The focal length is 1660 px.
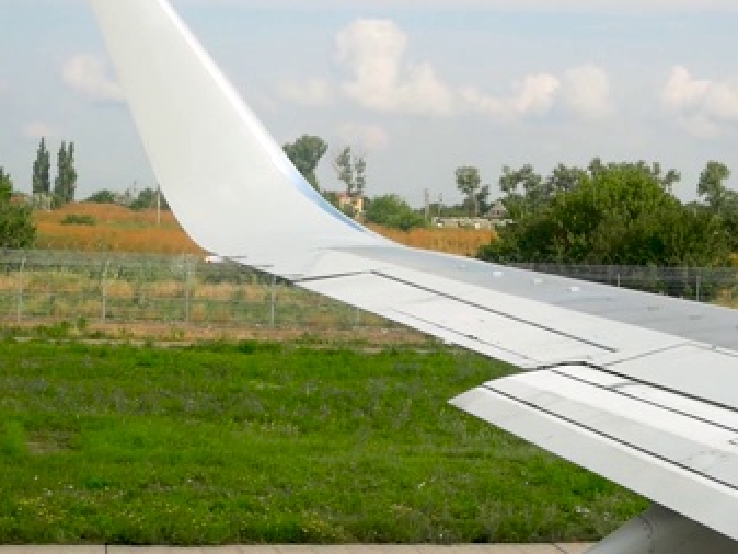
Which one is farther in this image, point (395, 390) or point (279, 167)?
point (395, 390)

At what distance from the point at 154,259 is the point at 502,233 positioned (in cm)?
1115

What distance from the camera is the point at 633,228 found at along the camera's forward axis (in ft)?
114

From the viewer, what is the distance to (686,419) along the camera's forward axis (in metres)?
3.22

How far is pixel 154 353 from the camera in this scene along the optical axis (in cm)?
2186

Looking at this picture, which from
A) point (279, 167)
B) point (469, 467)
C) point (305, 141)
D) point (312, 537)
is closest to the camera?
point (279, 167)

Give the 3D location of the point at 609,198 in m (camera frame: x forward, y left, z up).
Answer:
(38.03, -5.55, 1.82)

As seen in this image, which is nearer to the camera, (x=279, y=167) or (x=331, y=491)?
(x=279, y=167)

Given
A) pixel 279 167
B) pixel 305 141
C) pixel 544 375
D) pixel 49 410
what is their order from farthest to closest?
pixel 305 141, pixel 49 410, pixel 279 167, pixel 544 375

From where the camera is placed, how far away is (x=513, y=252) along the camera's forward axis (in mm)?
38428

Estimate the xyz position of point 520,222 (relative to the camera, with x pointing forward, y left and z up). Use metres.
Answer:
(39.19, -3.57, 1.30)

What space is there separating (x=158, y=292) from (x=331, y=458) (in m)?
19.6

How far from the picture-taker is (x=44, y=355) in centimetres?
2123

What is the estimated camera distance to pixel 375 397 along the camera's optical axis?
1755cm

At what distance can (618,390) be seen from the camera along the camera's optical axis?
348 cm

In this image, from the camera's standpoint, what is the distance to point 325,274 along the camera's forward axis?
4335 millimetres

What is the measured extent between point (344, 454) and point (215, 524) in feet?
10.2

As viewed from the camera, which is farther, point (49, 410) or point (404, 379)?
point (404, 379)

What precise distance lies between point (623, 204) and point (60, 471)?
88.6ft

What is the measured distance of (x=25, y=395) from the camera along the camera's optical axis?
16972mm

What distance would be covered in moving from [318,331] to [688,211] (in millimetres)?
10681

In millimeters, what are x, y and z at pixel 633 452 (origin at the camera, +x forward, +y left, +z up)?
(3066, -491, -325)

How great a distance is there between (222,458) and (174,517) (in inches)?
90.8
